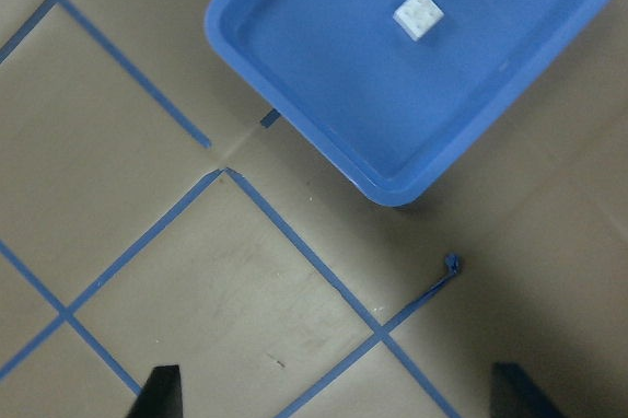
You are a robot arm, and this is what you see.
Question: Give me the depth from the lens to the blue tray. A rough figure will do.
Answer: 0.47 m

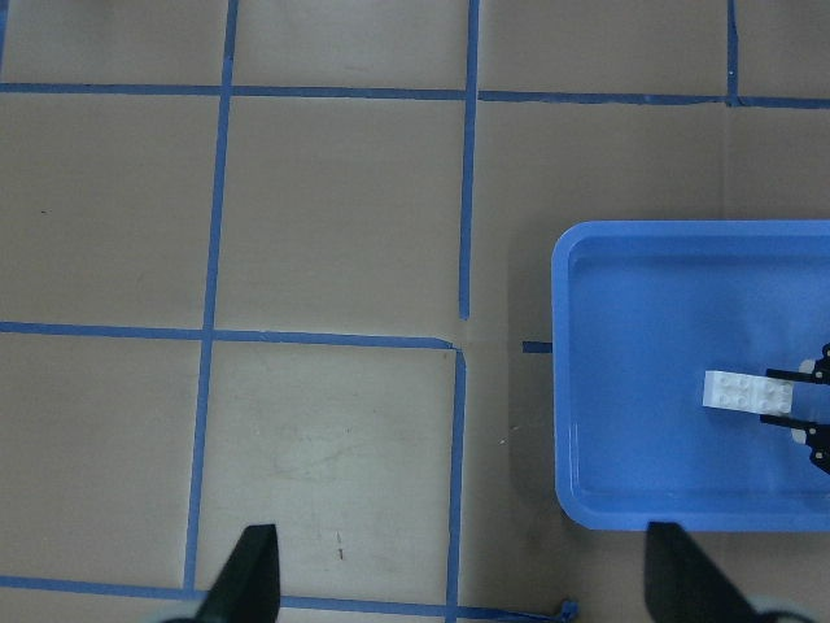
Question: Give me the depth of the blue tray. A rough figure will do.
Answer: 0.55 m

